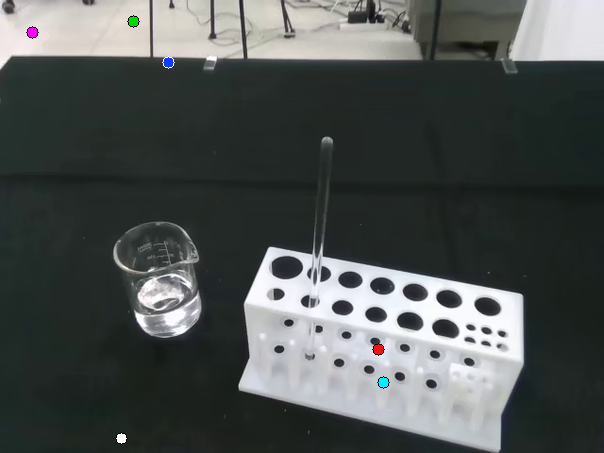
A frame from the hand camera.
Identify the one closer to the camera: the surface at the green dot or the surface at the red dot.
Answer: surface at the red dot
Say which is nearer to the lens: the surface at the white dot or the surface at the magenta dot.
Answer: surface at the white dot
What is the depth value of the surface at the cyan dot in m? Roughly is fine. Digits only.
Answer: 0.48
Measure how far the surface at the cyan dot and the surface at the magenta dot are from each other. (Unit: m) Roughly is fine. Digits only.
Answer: 2.80
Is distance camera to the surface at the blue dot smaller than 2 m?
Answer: yep
